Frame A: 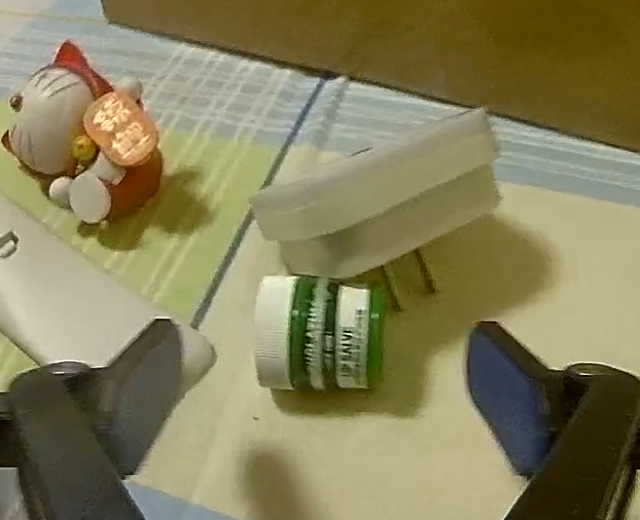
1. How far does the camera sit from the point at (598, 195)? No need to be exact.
10in from the camera.
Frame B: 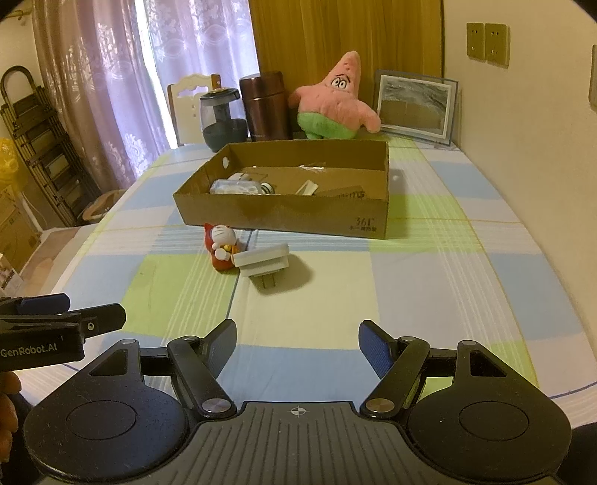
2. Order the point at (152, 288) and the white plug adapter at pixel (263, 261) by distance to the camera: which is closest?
The white plug adapter at pixel (263, 261), by the look of it.
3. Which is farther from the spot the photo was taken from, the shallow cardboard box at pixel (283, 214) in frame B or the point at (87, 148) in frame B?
The point at (87, 148) in frame B, by depth.
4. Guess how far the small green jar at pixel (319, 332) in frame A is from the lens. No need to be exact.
I'd say 7in.
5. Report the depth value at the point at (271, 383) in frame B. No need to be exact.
10in or so.
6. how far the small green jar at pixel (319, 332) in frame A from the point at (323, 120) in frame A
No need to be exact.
The distance is about 5in.
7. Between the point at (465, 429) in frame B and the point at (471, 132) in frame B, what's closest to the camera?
It looks like the point at (465, 429) in frame B is nearer.
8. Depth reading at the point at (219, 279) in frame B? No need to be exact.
14in.
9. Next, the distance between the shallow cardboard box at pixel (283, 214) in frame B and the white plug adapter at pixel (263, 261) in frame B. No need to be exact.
Close to 4in.
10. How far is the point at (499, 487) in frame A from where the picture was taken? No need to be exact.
The depth is 7in.
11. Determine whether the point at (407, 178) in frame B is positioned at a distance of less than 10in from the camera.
No
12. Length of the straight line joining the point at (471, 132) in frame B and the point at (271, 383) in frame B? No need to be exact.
That's roughly 25in.
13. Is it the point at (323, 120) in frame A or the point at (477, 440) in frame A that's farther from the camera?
It would be the point at (323, 120) in frame A.
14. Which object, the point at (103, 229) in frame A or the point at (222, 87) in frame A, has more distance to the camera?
the point at (222, 87) in frame A
